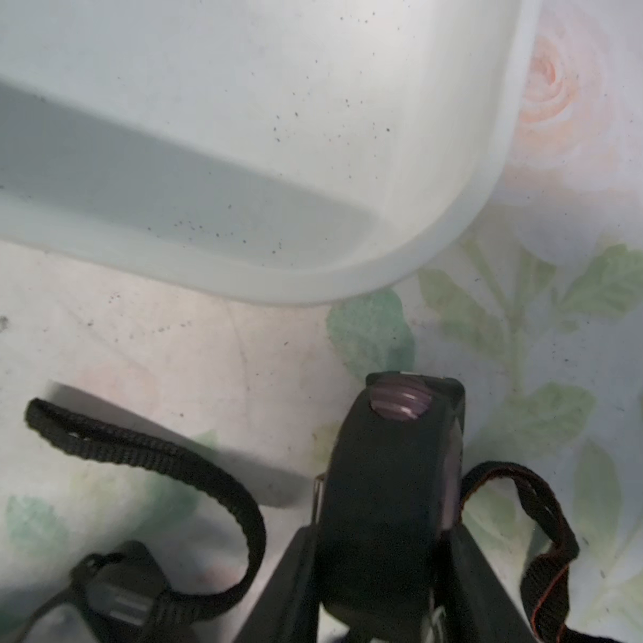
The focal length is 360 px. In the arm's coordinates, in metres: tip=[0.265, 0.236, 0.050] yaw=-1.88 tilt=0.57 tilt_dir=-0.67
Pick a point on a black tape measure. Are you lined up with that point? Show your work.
Black tape measure: pixel (390, 461)
Going straight down, the gripper lands at: (375, 539)
Gap right in the image: about 0.001 m
Gap up in the image: about 0.022 m
Image right, in the arm's axes = (cos(yaw), sin(yaw)) = (cos(-1.88), sin(-1.88)) = (-0.304, -0.953)
Image up, in the arm's axes = (-sin(yaw), cos(yaw)) = (0.953, -0.304)
Move = gap right * image right + gap up * image up = 0.001 * (-0.304, -0.953) + 0.022 * (0.953, -0.304) = (0.021, -0.008) m
New position = tip + move = (0.265, 0.236) + (0.021, -0.008) = (0.286, 0.228) m
Distance to move = sqrt(0.021^2 + (-0.008)^2) = 0.022 m
Lined up (within 0.02 m)? 0.022 >= 0.02, so no
